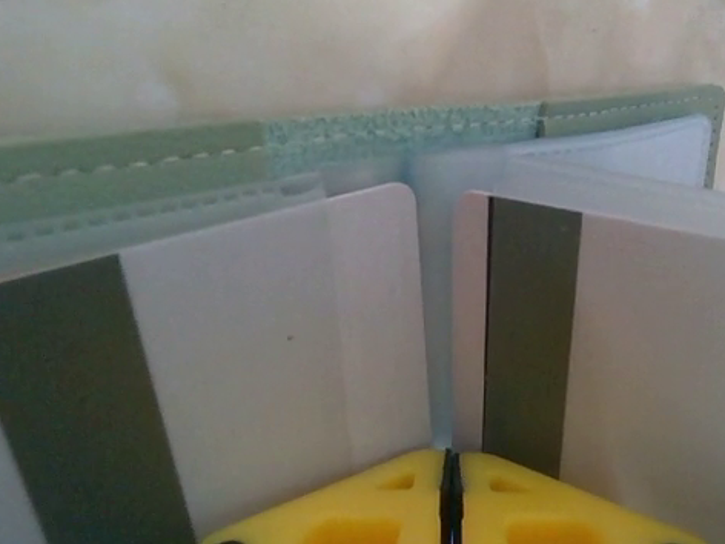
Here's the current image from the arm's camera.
**To point my fingers straight at the sage-green card holder seen at <430, 126>, up or down in my image?**
up

